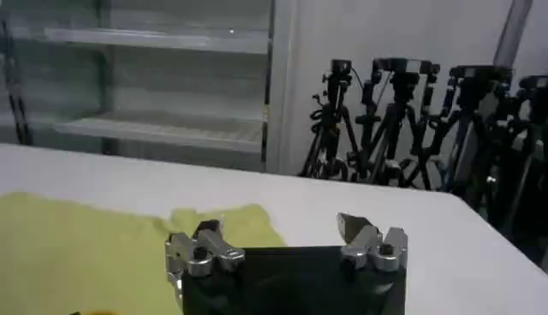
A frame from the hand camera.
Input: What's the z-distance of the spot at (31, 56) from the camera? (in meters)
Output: 1.065 meters
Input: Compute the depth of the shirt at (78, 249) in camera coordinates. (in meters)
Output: 0.358 meters
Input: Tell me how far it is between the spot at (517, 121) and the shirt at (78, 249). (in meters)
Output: 1.439 meters
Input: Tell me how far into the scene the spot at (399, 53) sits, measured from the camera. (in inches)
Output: 56.9 inches
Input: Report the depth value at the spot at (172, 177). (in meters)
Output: 0.593 meters
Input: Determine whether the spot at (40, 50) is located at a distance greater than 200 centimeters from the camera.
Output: nope
